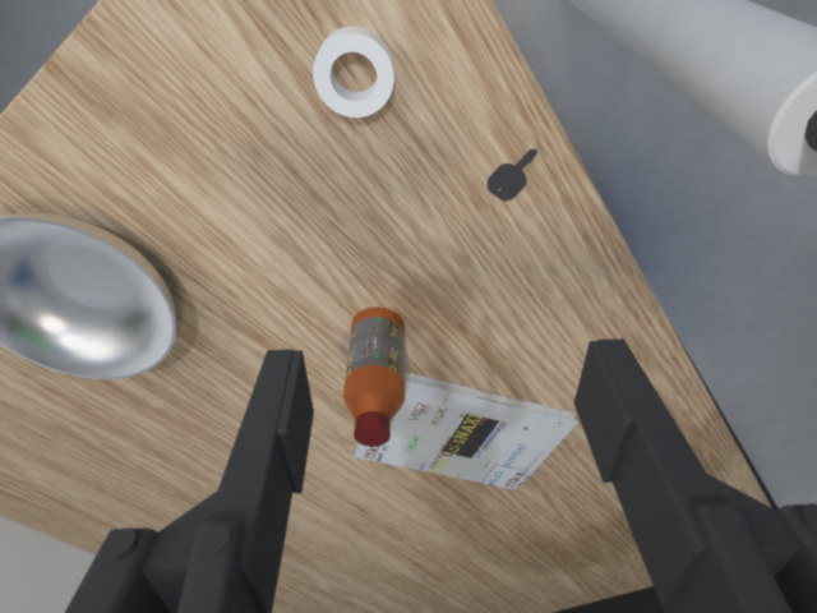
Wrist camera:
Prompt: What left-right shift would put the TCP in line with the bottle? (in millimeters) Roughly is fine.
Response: left: 30

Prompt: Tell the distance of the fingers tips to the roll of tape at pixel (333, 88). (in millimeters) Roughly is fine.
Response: 289

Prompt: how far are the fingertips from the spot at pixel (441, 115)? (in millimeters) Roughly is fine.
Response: 305

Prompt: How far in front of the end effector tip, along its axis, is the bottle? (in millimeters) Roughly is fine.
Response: 224

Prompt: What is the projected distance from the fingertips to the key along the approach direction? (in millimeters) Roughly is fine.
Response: 300

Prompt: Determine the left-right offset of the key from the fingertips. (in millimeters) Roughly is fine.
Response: right: 80

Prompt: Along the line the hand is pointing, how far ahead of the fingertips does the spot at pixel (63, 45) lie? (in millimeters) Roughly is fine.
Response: 307

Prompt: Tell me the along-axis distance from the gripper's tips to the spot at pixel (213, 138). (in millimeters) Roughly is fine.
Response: 307

